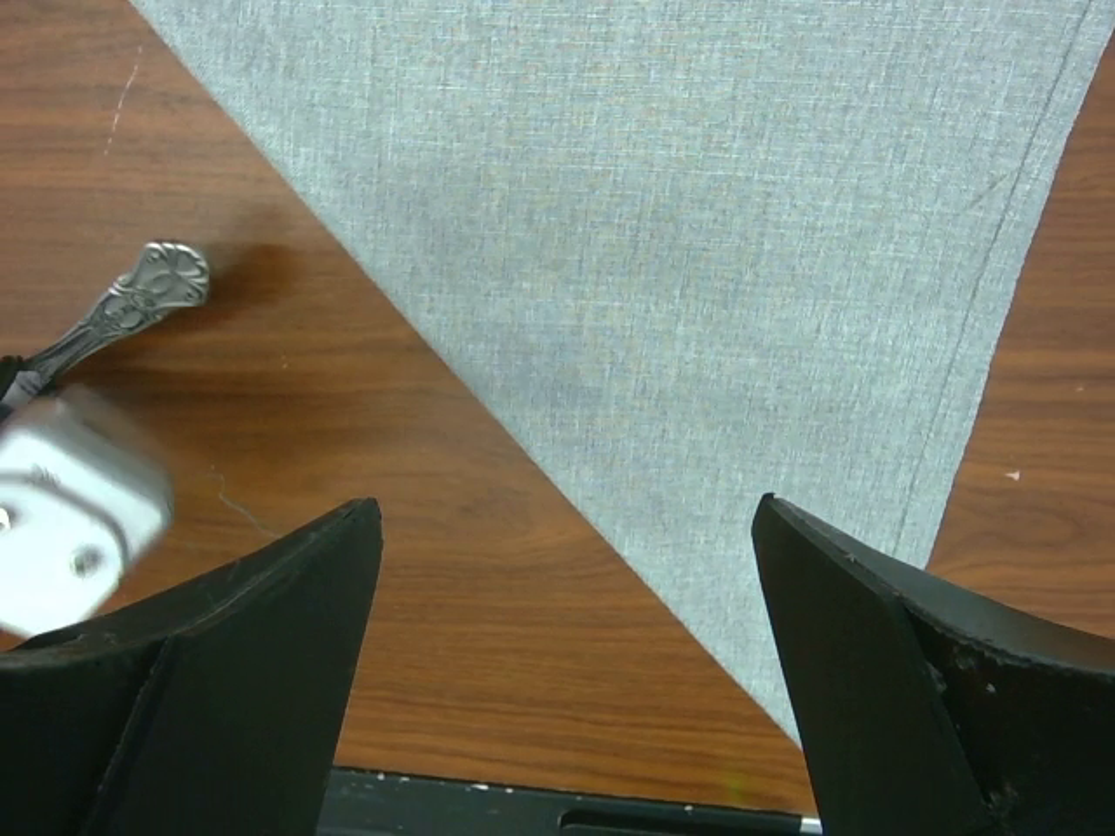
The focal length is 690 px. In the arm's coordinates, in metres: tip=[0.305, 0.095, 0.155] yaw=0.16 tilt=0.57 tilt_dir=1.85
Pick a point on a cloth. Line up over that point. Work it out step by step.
Cloth: at (709, 239)
Where the gripper would land: (595, 366)
Gap right in the picture ≈ 0.044 m
Gap up in the picture ≈ 0.052 m
Picture right, in the arm's axes = (cos(yaw), sin(yaw)) = (cos(0.16), sin(0.16)) = (0.987, 0.159)
Picture up, in the arm's axes = (-sin(yaw), cos(yaw)) = (-0.159, 0.987)
Move = gap right × picture right + gap up × picture up = 0.044 × (0.987, 0.159) + 0.052 × (-0.159, 0.987) = (0.035, 0.058) m
Goal = tip + move = (0.305, 0.095) + (0.035, 0.058) = (0.340, 0.153) m
Distance to move = √(0.035² + 0.058²) = 0.068 m
Lined up before moving (within 0.02 m)? 0.068 ≥ 0.02, so no
